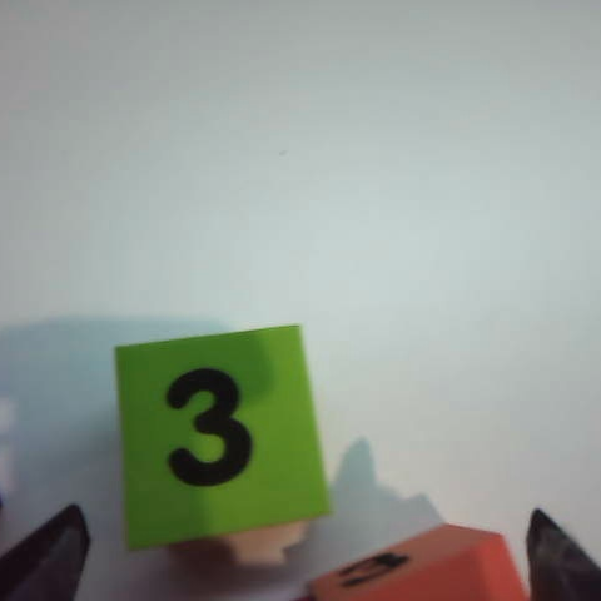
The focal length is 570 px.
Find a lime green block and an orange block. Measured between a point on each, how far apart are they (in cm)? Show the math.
Lime green block: at (222, 457), depth ≈ 14.3 cm
Orange block: at (451, 562), depth ≈ 14.5 cm
Difference in the image plane ≈ 6.4 cm
Depth difference = 14.5 - 14.3 = 0.2 cm
Distance = sqrt(difference in the image plane^2 + depth difference^2) = sqrt(6.4^2 + 0.2^2) = 6.4 cm
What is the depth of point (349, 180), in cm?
23.3
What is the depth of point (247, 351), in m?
0.153
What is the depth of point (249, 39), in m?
0.249
